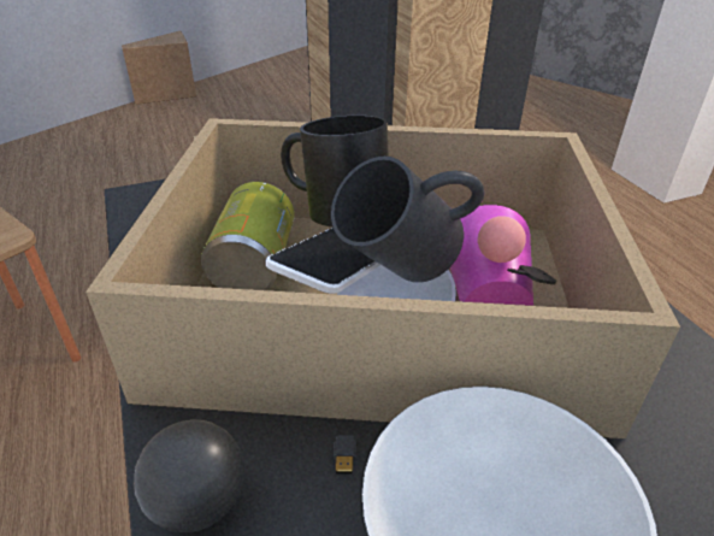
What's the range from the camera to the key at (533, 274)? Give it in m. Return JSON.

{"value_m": 0.477}

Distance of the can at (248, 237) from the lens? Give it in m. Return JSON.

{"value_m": 0.525}

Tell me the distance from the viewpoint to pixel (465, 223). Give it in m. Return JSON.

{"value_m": 0.542}

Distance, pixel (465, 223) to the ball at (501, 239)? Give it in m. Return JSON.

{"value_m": 0.083}

